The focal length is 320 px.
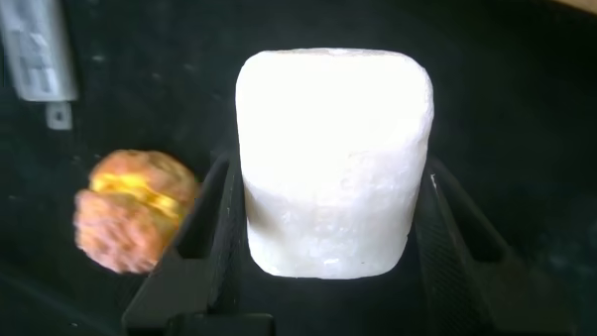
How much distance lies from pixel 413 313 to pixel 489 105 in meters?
0.138

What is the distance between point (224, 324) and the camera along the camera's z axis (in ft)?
0.214

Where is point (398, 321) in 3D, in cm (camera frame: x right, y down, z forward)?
(6.8, 10.4, 21.4)

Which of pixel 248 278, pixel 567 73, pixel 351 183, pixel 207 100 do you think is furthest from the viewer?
pixel 248 278

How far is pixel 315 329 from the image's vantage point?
0.753 feet

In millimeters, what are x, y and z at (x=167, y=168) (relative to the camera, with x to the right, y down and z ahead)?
(-82, 0, 202)

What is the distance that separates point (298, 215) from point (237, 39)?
4.87 inches

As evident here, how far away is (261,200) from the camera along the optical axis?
11.7 centimetres

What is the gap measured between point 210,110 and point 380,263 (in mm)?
139

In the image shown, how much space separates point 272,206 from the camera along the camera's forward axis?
0.384ft

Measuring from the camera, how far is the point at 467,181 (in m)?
0.180

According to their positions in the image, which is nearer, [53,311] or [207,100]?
[207,100]

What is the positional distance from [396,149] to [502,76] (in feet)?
0.343

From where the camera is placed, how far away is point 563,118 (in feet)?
0.532

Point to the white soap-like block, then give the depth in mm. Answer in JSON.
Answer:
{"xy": [333, 162], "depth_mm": 105}

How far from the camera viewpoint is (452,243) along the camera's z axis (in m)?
0.089

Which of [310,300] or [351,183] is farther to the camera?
[310,300]

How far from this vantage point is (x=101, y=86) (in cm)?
22.1
